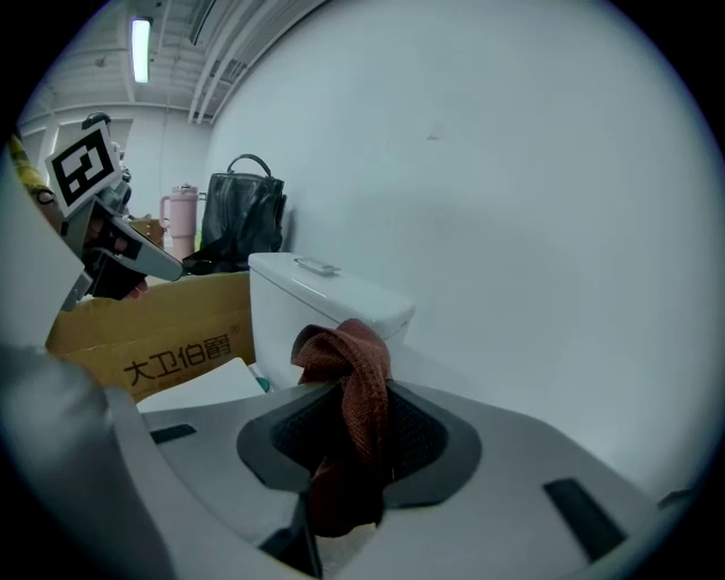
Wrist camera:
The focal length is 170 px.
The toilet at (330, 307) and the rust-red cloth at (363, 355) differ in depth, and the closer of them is the rust-red cloth.
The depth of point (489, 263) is 26.9 cm.
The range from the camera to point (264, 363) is 40.0 cm.
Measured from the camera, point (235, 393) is 31.1 cm away.
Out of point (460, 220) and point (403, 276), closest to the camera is point (460, 220).
